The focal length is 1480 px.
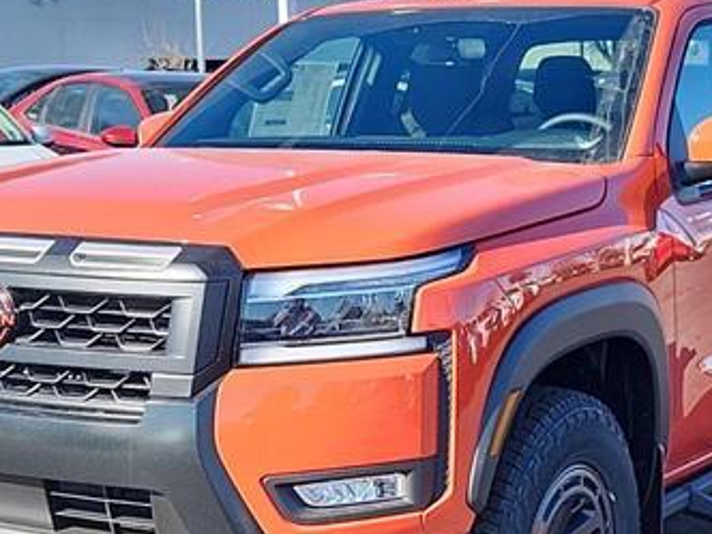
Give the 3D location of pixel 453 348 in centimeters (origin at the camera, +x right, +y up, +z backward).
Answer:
(21, -18, -324)

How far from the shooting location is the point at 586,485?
3.78 m

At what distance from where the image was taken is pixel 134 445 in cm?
319

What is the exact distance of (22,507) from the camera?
11.2 ft

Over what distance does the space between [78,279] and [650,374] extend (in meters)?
1.62

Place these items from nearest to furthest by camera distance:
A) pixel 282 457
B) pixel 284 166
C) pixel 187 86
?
1. pixel 282 457
2. pixel 284 166
3. pixel 187 86

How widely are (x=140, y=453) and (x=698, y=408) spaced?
1882mm

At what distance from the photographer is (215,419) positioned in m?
3.18

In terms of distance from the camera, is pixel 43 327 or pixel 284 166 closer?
pixel 43 327

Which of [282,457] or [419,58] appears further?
[419,58]

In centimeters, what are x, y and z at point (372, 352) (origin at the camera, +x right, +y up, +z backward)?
(4, -19, -321)

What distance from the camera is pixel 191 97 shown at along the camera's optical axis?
519 centimetres

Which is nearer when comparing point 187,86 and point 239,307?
point 239,307

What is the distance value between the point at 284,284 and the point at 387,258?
0.23 m

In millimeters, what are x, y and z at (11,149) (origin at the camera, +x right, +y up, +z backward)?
(-2340, 799, -10234)

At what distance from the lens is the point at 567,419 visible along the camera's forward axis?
11.9ft

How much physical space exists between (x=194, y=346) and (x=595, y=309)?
107 centimetres

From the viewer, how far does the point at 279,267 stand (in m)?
3.27

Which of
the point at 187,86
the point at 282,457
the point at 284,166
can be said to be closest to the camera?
the point at 282,457

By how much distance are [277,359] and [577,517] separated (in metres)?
1.06

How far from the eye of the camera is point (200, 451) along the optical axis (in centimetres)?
315

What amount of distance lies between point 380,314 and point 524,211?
0.56 metres

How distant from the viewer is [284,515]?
3185 millimetres
